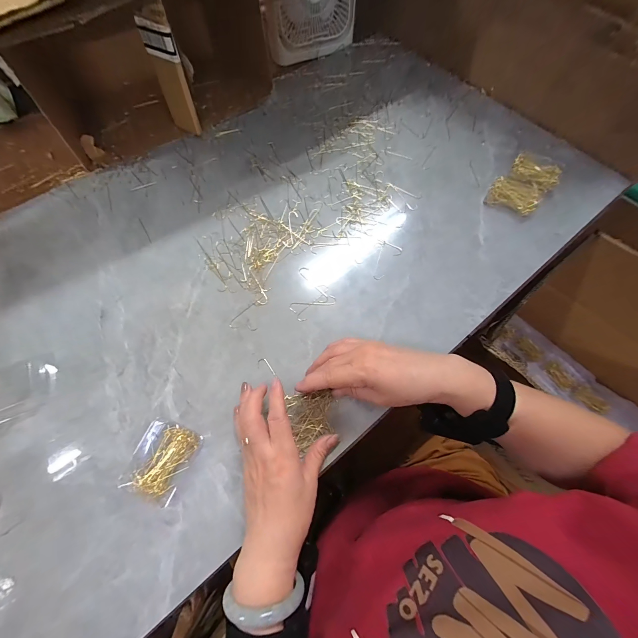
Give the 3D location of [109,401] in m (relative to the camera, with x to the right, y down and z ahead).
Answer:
(-0.252, 0.099, 0.336)

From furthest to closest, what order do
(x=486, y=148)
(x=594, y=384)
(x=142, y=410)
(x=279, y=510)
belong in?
(x=594, y=384) > (x=486, y=148) > (x=142, y=410) > (x=279, y=510)

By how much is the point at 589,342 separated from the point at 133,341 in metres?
0.94

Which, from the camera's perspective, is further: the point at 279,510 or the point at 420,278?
the point at 420,278

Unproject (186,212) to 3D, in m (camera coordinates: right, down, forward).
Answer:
(-0.210, -0.169, 0.443)

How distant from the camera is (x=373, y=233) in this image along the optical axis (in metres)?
0.42

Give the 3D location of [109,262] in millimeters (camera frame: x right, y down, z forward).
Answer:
(-308, -83, 409)

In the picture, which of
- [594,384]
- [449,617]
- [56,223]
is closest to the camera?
[449,617]

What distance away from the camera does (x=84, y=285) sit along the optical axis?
1.301 feet

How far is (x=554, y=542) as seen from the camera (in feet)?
0.62

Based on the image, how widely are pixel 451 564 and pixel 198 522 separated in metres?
0.24

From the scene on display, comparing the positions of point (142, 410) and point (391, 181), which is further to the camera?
point (391, 181)

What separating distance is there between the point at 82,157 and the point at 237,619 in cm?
64.9

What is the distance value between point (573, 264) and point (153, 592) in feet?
2.81

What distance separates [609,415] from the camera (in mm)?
700

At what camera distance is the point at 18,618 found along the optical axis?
26.4 centimetres

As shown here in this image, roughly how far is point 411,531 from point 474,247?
37.1cm

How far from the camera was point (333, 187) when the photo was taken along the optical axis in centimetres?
46.0

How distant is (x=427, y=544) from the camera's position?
23.3cm

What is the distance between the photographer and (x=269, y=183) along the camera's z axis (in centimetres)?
46.6

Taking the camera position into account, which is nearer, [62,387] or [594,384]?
[62,387]

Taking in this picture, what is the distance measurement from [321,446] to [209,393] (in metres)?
0.15

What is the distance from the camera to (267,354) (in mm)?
353
